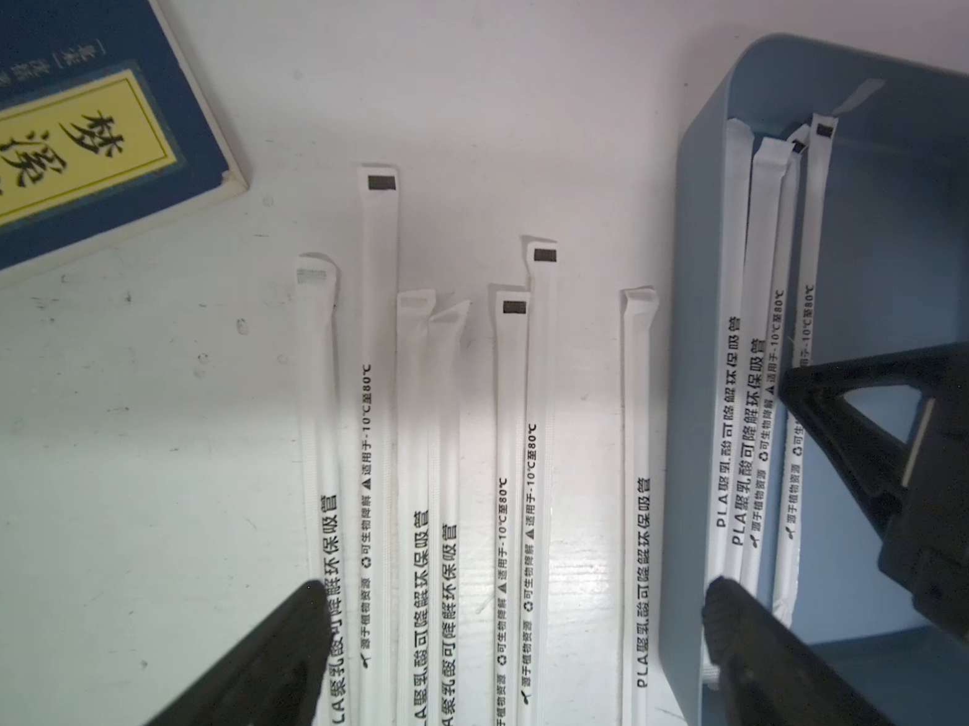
**sideways and vertical correction to aim the gripper at the book? Report lengths in metres.**
Left by 0.145 m; up by 0.087 m

**Estimate depth: the book. Report lengths in metres.**
0.135 m

